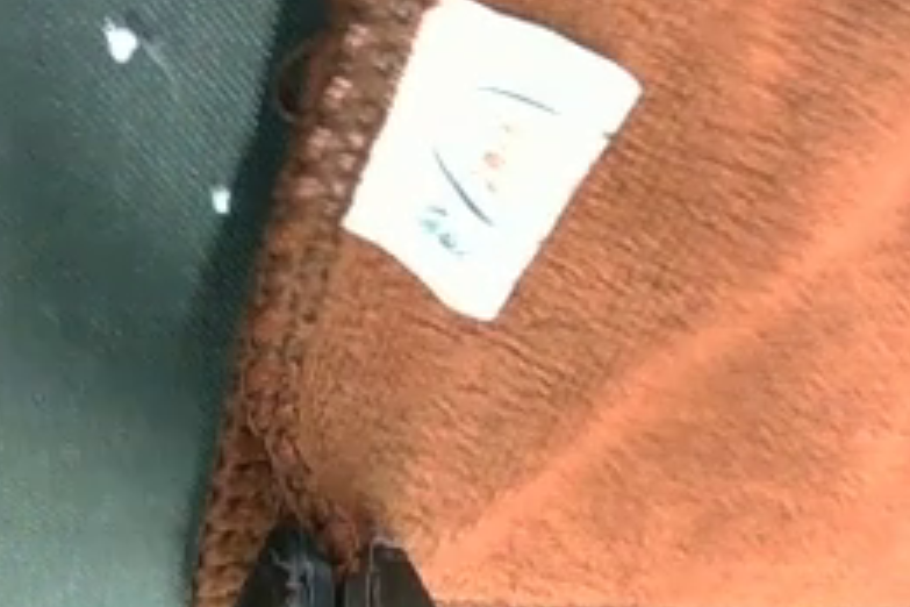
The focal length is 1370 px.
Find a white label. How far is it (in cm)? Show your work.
Pixel: (489, 151)
Opposite edges: (397, 261), (548, 30)
Span in pixels = √((548 - 397)² + (261 - 30)²) = 276 px
Physical span ≈ 2.5 cm
Depth = focal length × physical span / span in pixels = 1370 × 2.5 / 276 = 12.4 cm
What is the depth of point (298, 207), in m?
0.126
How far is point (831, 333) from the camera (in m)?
0.152
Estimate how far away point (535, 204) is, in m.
0.131
